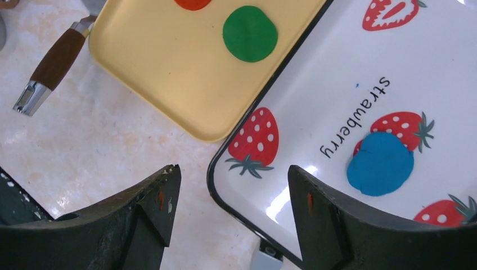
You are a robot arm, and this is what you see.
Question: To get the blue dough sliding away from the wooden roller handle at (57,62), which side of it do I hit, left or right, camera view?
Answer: left

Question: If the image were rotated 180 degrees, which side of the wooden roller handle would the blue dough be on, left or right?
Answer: left

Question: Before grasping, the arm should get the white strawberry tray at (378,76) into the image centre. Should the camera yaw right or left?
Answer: right

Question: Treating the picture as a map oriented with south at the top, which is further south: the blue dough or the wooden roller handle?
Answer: the wooden roller handle

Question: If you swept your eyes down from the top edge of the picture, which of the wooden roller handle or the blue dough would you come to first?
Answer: the wooden roller handle

